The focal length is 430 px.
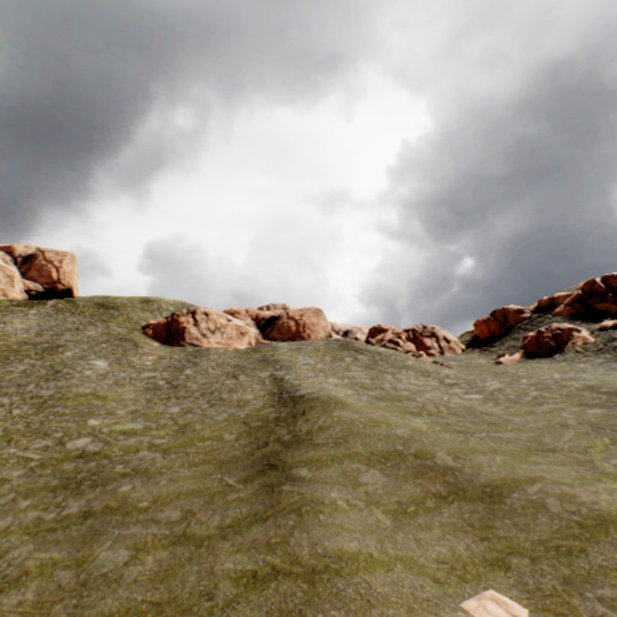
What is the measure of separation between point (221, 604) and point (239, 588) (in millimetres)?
556

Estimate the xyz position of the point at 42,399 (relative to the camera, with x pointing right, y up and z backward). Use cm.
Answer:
(-1863, -624, -3191)

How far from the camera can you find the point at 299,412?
24585 millimetres

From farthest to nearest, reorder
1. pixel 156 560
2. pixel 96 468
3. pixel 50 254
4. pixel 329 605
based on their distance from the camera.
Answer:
pixel 50 254
pixel 96 468
pixel 156 560
pixel 329 605

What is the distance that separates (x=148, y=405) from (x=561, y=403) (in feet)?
89.2

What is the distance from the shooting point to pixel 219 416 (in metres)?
27.8

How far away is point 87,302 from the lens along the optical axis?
71.6 metres

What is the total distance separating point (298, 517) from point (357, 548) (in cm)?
231

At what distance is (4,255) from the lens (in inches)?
2871

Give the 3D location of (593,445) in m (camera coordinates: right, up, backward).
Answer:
(12.65, -5.98, -19.09)

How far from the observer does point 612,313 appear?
4533 centimetres

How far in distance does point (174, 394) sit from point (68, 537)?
18.7m

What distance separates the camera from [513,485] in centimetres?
1510

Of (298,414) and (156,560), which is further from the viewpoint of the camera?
(298,414)

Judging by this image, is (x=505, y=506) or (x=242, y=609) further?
(x=505, y=506)

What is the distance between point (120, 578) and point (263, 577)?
4.22 meters

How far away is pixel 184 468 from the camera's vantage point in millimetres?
20213

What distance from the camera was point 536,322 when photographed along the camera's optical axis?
172 ft

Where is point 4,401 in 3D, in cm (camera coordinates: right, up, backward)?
(-2096, -624, -3160)

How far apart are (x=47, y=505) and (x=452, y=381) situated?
28015 millimetres

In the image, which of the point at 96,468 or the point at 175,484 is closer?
the point at 175,484

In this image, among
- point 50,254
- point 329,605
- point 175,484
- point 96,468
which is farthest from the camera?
point 50,254

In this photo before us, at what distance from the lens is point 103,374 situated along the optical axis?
38703 mm
